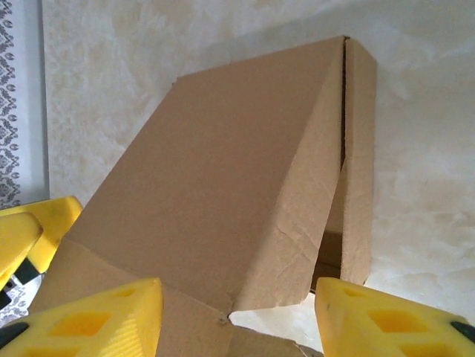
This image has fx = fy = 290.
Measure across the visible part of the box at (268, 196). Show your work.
Real span ~ 18.7 cm
Edge pixels: (97, 192), (372, 200)
Span in the image = sqrt((372 - 97)**2 + (200 - 192)**2) = 275 px
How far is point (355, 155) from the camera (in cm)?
16.9
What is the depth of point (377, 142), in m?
0.20
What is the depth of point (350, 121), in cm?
16.3
